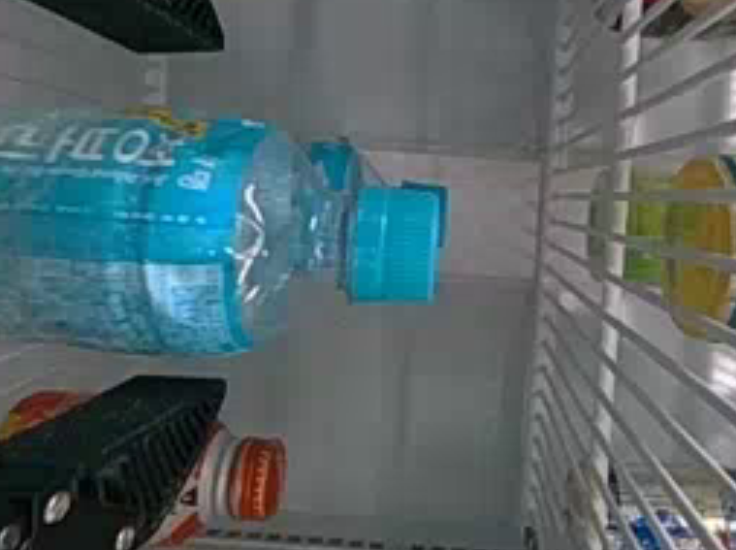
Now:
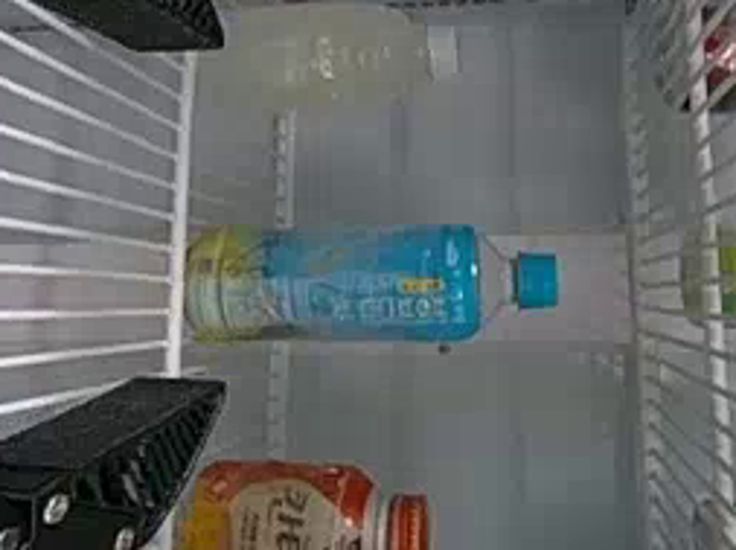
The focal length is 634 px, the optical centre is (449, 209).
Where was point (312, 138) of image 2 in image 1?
hidden
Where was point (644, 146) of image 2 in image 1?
[571, 66]
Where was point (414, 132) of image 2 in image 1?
[315, 22]
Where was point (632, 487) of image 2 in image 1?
[517, 427]
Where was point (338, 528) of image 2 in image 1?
hidden
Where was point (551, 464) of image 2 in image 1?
[436, 397]
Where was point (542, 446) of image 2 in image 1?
[429, 379]
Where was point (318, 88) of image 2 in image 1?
out of view
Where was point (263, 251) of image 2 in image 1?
hidden
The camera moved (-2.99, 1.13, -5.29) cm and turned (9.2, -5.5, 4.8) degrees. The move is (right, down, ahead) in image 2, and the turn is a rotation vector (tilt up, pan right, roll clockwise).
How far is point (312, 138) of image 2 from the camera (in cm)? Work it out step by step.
In image 1: hidden, so can't triangulate
Estimated depth ≈ 53.0 cm
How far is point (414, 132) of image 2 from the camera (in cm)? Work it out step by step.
In image 1: (315, 22)
Lens distortion: small
Corrected for the turn = (315, 22) rotated by (-9.2, 5.5, -4.8) degrees = (371, 139)
Disparity in x = 371 - 414 = -43 px
Pixels from centre = 371 - 449 = -78 px
Depth = (focal length * move right - pixels from centre * move ahead) / disparity = (634 * (-2.99) - (-78) * (-5.29)) / (-43) = (-1895.66 - 412.62) / (-43) = -2308.28 / (-43) = 53.7 cm
